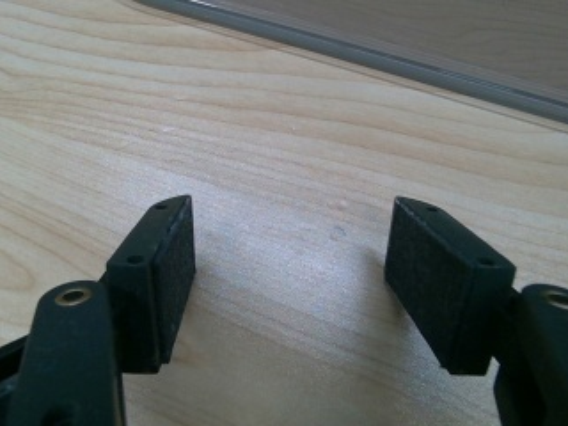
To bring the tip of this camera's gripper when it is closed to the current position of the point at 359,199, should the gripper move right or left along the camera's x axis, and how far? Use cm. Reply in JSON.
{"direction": "right", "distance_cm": 2.1}

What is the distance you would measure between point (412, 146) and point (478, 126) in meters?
0.026

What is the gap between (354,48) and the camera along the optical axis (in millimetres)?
151

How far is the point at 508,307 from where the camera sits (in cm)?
6.5

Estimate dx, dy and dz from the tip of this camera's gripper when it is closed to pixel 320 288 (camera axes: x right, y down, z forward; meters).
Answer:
(0.008, 0.014, -0.008)

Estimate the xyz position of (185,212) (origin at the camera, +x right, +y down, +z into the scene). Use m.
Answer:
(-0.022, 0.000, 0.083)

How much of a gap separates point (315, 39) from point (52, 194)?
0.366 ft

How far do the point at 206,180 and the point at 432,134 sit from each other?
7.8cm

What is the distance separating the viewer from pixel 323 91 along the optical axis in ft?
0.466

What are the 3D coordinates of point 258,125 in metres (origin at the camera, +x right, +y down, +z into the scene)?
(-0.009, -0.030, 0.133)

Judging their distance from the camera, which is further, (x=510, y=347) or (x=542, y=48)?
(x=542, y=48)

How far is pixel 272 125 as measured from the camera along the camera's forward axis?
0.133 m

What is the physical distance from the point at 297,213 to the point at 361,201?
2.0 cm

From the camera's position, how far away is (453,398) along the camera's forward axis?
0.094 m

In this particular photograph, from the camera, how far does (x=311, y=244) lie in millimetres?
112

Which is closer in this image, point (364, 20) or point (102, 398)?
point (102, 398)

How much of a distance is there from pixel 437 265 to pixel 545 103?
0.107m

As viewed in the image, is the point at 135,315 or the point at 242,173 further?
the point at 242,173

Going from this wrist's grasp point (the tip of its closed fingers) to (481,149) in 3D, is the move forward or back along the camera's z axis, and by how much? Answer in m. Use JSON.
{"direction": "forward", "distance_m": 0.019}

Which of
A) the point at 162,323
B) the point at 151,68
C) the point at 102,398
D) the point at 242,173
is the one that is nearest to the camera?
the point at 102,398

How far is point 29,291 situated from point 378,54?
143 millimetres

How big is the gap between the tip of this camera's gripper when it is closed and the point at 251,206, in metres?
0.015

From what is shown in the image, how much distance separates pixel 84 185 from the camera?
0.384 ft

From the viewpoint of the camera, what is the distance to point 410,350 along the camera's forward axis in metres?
0.099

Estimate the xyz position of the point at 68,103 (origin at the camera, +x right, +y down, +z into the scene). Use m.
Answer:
(-0.077, -0.039, 0.133)

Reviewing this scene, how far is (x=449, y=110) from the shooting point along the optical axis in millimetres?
140

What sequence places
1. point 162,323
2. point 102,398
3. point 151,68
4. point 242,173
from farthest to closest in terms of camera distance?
point 151,68, point 242,173, point 162,323, point 102,398
